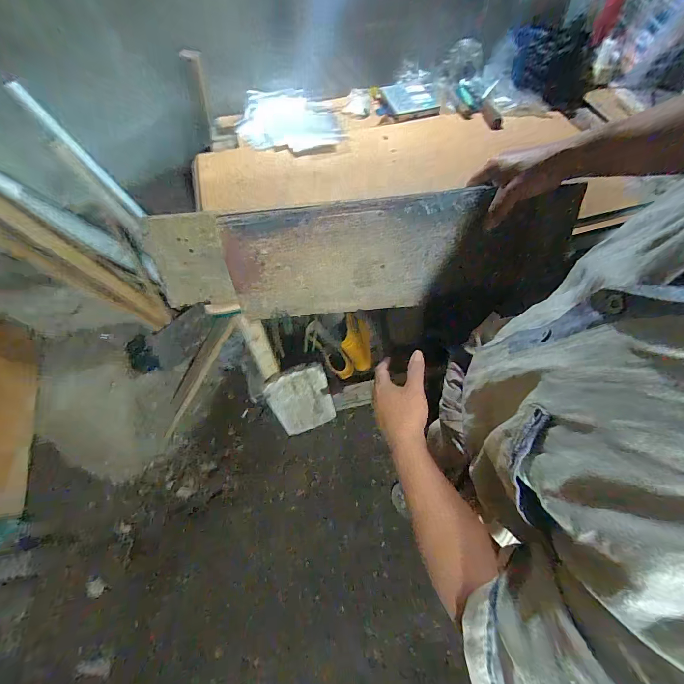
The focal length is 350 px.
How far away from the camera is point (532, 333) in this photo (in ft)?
1.147

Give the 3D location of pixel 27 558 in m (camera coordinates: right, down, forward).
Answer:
(-1.154, 0.796, 1.276)

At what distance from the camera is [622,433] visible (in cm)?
19.4

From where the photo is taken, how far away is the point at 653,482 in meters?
0.173

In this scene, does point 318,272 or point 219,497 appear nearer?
point 318,272

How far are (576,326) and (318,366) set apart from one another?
32.72 inches

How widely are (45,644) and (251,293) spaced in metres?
1.529

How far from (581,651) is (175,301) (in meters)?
0.688

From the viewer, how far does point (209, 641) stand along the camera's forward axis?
1.162m

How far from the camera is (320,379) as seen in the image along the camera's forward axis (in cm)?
108.7

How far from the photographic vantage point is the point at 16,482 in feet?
4.476

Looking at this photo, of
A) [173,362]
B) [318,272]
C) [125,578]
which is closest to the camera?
[318,272]

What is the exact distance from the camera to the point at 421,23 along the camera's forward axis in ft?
3.674

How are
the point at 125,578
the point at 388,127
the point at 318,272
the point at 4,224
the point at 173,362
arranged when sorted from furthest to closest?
the point at 173,362
the point at 125,578
the point at 4,224
the point at 388,127
the point at 318,272

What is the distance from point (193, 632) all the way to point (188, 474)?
0.527 m

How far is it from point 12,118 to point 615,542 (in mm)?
1480

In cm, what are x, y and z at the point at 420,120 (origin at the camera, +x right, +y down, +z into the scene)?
(22.7, -64.1, 100.7)

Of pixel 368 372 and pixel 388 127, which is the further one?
pixel 368 372

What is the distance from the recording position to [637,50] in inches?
35.49

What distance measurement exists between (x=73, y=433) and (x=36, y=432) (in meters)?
0.130

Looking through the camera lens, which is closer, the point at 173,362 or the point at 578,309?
the point at 578,309

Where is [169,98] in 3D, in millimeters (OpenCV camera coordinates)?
(-517, -732, 1043)

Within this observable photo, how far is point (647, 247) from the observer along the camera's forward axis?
0.778ft
